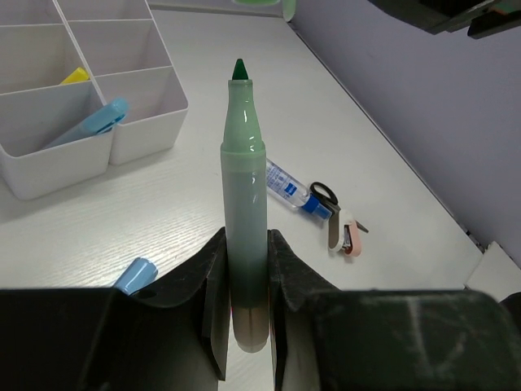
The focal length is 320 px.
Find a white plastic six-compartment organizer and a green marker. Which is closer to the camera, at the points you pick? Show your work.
White plastic six-compartment organizer: at (50, 37), depth: about 29.4 cm
Green marker: at (242, 150), depth: about 9.4 cm
Comparison: 9.4 < 29.4
Answer: green marker
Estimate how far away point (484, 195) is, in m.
0.65
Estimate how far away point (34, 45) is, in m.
0.29
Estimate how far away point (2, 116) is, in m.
0.27
